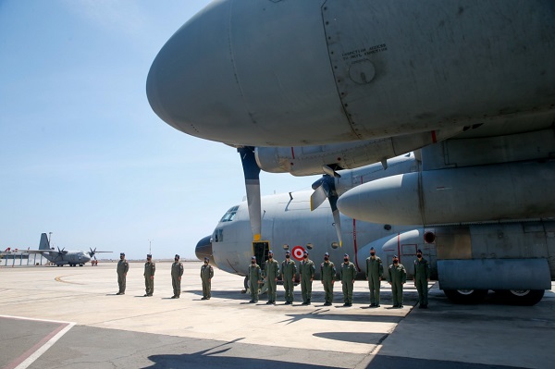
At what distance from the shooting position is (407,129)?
13.5 feet

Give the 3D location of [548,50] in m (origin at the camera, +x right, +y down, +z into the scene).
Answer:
(2.14, -1.06, 3.35)

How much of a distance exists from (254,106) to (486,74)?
2.16 meters

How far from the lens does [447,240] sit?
1127 cm

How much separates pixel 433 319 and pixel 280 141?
667 cm

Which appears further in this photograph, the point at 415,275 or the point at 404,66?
the point at 415,275

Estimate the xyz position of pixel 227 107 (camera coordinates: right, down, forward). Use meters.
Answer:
(-0.54, -0.82, 4.52)

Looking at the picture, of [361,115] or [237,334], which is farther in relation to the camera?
[237,334]

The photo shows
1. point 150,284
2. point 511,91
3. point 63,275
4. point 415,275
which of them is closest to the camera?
point 511,91

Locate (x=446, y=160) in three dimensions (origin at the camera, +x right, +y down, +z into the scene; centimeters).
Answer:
(393, -56, 983)

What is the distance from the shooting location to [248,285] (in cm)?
1619

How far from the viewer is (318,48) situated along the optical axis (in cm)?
395

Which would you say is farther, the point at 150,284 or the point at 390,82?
the point at 150,284

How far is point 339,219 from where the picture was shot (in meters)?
13.8

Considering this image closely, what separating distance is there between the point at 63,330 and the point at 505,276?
33.3ft

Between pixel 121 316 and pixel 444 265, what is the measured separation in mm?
8418

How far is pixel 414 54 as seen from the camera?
365 centimetres

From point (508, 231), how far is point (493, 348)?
499cm

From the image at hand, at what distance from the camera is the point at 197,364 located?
5.78 m

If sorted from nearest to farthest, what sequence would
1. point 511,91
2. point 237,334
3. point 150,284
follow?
1. point 511,91
2. point 237,334
3. point 150,284

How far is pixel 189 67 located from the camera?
4555 millimetres

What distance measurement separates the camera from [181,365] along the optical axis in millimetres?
5719

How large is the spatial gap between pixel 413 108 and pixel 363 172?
9.70 m
